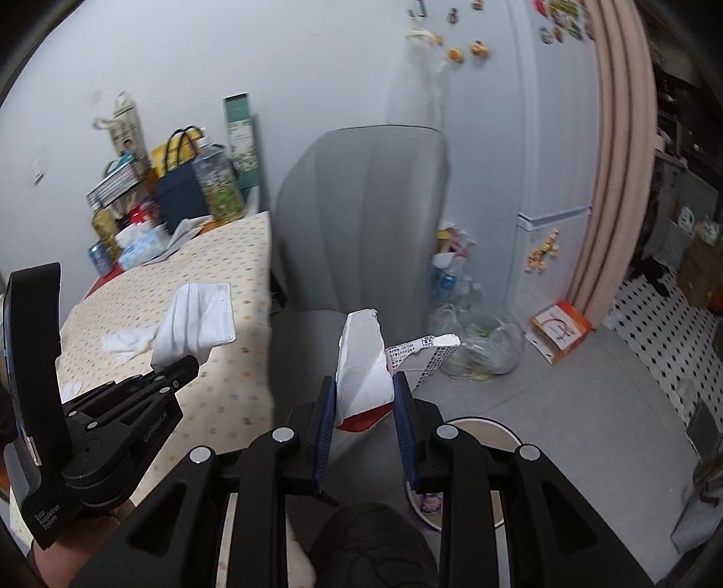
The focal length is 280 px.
> Assess if the round bin at pixel (486,428) is at a larger distance from the camera than pixel (572,359). Reply YES or NO.
NO
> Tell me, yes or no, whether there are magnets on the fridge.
Yes, there are several magnets on the fridge.
> Need depth of the spot at pixel (364,362) from the camera. Tell me briefly.
About 12.8 cm from the camera.
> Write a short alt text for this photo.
A black gripper holds a crumpled piece of packaging in a room with a grey chair, a covered table and a pale fridge.
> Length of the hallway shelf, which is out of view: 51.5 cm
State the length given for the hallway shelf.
51.5 cm
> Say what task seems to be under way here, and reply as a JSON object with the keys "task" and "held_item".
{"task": "dropping a piece of rubbish into a round bin", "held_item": "crumpled white and red packaging"}
